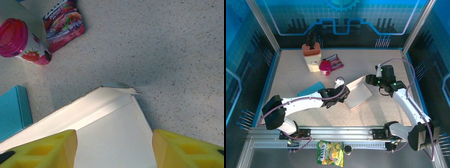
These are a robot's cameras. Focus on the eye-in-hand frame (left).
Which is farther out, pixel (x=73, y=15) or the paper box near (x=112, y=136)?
That would be pixel (x=73, y=15).
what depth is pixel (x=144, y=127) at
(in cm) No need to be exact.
The camera is 25 centimeters from pixel (x=144, y=127).
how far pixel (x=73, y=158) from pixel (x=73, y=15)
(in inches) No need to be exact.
They're about 15 inches apart.
